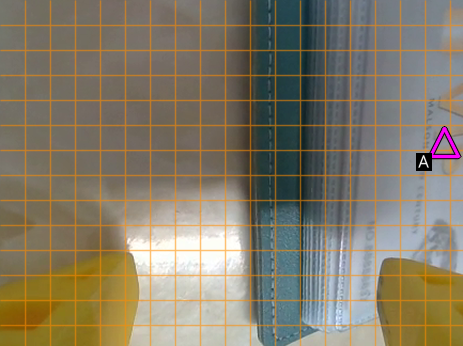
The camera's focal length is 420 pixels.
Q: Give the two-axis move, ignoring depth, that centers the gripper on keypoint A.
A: Right by 49 millimetres, up by 18 millimetres.
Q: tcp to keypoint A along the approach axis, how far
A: 29 millimetres.
